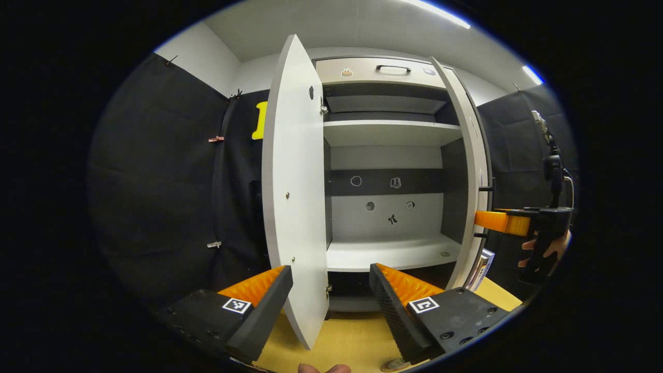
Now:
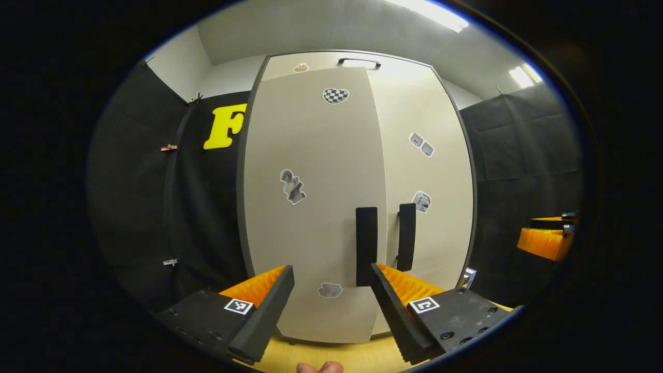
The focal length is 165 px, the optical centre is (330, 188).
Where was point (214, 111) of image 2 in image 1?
[258, 105]
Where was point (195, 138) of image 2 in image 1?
[241, 130]
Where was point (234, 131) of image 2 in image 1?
hidden
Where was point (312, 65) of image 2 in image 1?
[355, 71]
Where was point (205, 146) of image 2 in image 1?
[253, 137]
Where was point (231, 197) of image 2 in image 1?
hidden
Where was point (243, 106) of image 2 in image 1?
hidden
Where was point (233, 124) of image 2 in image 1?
hidden
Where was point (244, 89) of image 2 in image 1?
hidden
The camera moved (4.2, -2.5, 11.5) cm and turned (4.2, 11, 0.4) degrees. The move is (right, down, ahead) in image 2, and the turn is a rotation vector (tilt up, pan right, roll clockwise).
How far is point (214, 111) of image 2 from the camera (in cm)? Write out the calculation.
Match in image 1: (258, 105)
Lens distortion: too large to triangulate
Depth: about 70.8 cm
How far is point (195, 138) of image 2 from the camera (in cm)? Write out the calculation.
Match in image 1: (241, 130)
Lens distortion: too large to triangulate
Depth: about 66.0 cm
